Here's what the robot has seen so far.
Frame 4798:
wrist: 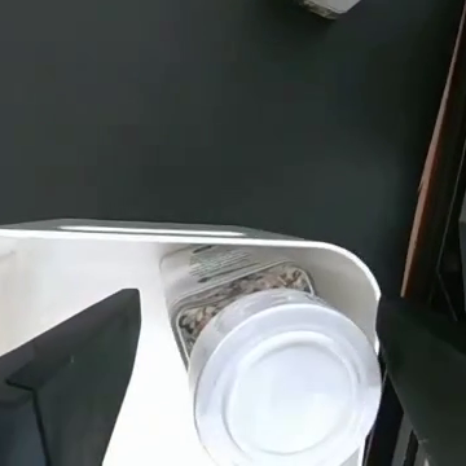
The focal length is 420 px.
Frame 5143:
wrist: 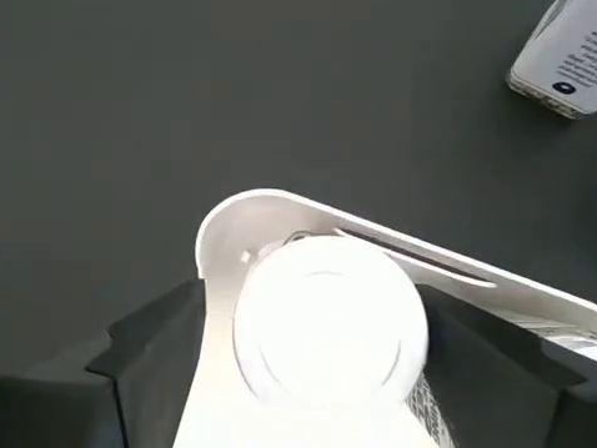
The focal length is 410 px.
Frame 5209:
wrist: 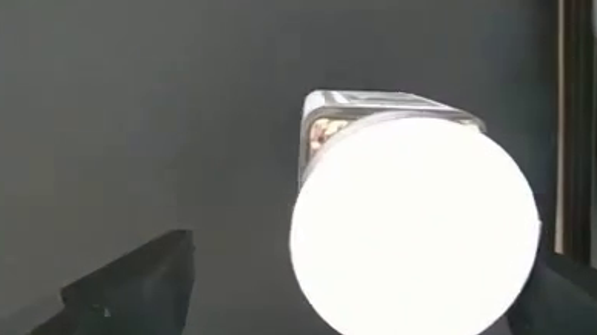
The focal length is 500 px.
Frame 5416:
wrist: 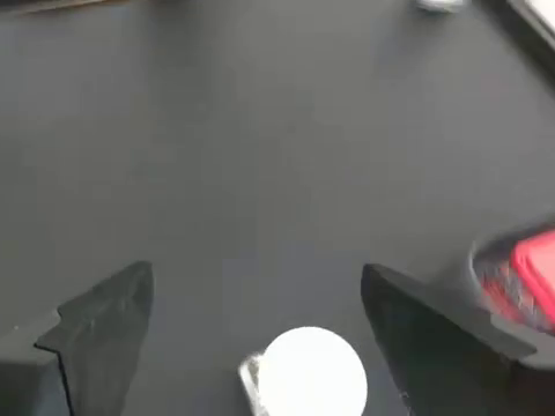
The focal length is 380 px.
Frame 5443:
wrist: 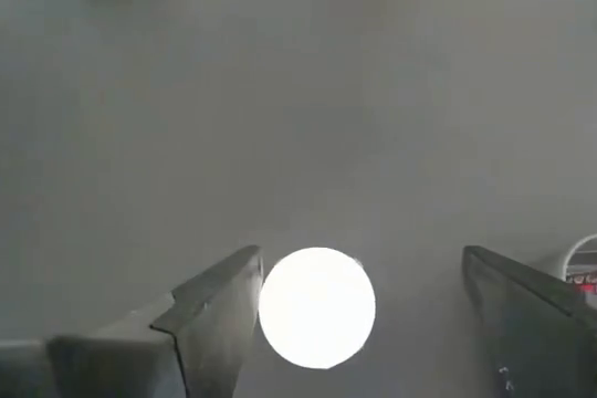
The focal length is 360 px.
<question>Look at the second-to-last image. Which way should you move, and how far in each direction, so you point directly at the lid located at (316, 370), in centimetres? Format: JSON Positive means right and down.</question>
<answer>{"right_cm": 2.9, "down_cm": 6.3}</answer>
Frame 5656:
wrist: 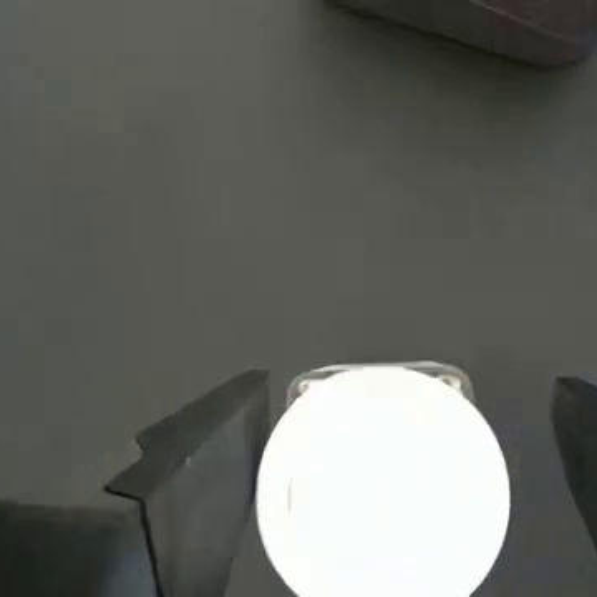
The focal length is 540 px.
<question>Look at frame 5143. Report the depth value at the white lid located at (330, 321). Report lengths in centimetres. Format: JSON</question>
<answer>{"result_cm": 8.6}</answer>
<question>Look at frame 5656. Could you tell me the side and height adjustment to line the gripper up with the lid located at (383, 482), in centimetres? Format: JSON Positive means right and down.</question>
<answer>{"right_cm": -0.7, "down_cm": 0.8}</answer>
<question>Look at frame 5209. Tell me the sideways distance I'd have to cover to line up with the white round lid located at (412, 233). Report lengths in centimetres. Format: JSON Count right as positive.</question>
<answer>{"right_cm": 0.8}</answer>
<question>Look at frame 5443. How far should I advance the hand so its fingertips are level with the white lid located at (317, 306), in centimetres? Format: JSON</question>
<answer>{"result_cm": 1.6}</answer>
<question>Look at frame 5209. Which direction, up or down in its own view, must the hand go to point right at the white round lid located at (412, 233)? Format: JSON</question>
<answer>{"result": "up"}</answer>
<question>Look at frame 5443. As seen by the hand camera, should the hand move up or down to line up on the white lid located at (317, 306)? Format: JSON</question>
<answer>{"result": "down"}</answer>
